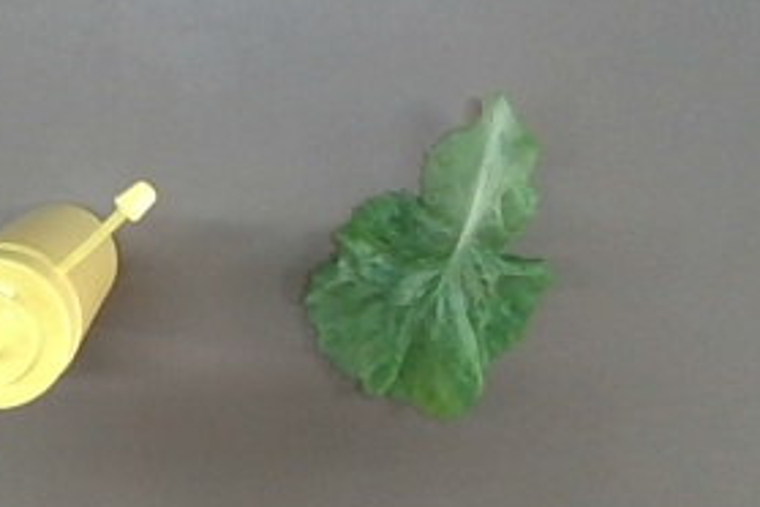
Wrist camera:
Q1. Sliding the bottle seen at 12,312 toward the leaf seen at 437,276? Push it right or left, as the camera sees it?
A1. right

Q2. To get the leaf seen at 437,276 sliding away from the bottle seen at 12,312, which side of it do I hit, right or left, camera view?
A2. left

